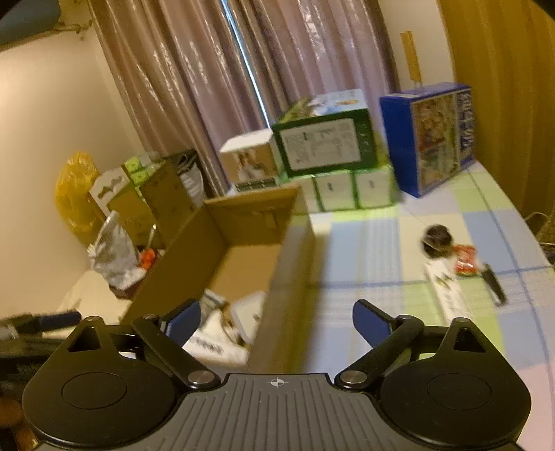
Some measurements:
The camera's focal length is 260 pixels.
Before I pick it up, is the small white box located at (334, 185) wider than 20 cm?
no
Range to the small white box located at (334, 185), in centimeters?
Depth: 55.7 cm.
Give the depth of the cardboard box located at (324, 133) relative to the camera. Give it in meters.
0.492 m, roughly.
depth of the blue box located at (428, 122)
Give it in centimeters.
The blue box located at (428, 122) sits about 45.0 cm away.
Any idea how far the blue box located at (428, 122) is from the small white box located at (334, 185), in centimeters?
That's roughly 26.4 cm.
